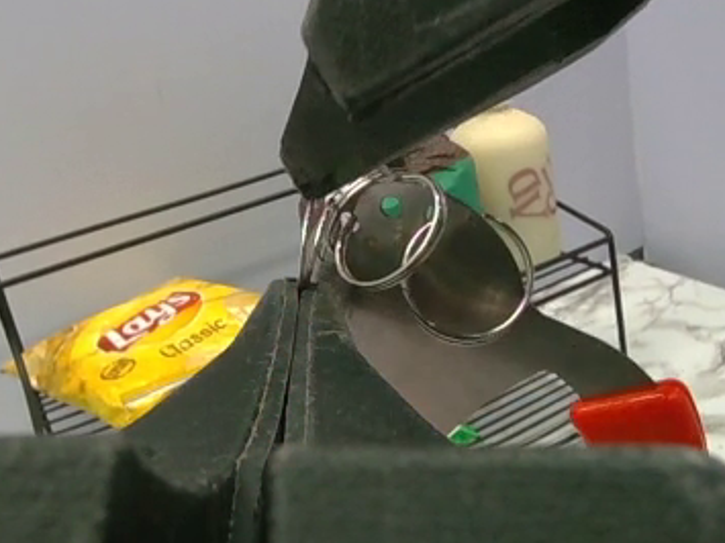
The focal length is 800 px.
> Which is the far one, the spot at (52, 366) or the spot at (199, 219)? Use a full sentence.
Of the spot at (52, 366) and the spot at (199, 219), the more distant from the viewpoint is the spot at (199, 219).
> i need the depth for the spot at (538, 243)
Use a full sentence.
From where the picture was taken, the spot at (538, 243) is about 0.623 m away.
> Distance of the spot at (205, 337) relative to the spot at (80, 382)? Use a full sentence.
The straight-line distance between the spot at (80, 382) and the spot at (205, 337) is 0.090 m.
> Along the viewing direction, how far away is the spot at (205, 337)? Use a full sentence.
From where the picture was taken, the spot at (205, 337) is about 0.550 m away.
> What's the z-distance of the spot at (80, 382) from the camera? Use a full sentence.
The spot at (80, 382) lies at roughly 0.546 m from the camera.
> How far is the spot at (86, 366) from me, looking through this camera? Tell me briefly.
The spot at (86, 366) sits 0.556 m from the camera.
